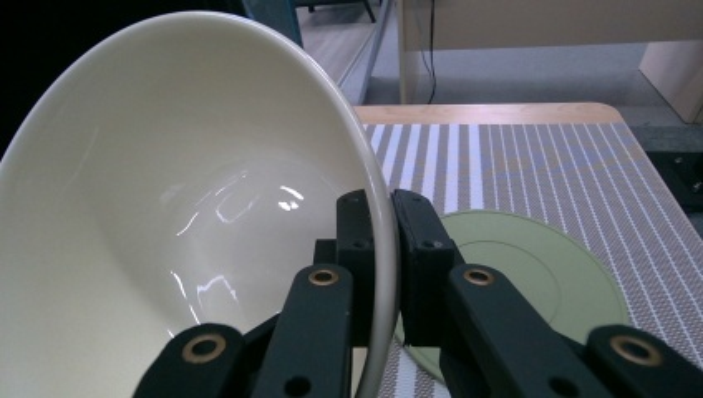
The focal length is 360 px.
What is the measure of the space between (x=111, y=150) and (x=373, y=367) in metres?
0.149

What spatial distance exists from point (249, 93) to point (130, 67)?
4.3 cm

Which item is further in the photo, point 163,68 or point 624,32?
point 624,32

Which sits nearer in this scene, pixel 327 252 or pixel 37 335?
pixel 327 252

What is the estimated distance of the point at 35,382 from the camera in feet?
0.394

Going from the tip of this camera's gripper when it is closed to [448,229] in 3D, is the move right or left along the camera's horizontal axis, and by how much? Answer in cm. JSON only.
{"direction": "right", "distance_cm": 7.4}

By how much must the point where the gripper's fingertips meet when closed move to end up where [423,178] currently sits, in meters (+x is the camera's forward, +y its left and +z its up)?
(0.258, -0.066, 0.027)

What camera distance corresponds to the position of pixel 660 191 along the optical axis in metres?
0.313

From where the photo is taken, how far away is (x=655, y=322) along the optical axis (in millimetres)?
229

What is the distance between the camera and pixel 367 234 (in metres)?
0.083

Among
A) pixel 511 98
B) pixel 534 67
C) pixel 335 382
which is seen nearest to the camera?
pixel 335 382

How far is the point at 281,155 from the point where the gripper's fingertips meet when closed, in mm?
69

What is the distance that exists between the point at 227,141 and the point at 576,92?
6.616ft

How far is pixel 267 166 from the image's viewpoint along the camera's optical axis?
0.165 m

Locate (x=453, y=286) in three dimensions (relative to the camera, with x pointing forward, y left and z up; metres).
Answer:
(0.069, -0.020, -0.017)

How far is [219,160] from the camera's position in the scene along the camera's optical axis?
0.554 feet

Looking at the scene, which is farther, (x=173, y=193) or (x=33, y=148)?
(x=173, y=193)

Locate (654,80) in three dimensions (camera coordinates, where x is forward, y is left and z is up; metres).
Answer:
(1.696, -1.437, 0.560)

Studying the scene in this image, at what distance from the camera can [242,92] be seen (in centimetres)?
13.9

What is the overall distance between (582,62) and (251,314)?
2377 millimetres

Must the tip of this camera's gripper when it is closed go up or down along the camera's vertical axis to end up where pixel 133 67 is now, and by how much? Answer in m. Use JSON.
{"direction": "up", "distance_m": 0.055}

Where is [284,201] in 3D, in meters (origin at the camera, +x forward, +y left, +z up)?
(0.163, 0.030, -0.001)

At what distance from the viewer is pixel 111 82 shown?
0.134 m

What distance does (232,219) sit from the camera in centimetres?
16.9

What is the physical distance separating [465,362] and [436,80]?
6.968 ft

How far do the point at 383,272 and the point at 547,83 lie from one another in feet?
6.905

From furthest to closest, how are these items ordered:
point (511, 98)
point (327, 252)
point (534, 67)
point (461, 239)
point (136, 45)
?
point (534, 67), point (511, 98), point (461, 239), point (136, 45), point (327, 252)
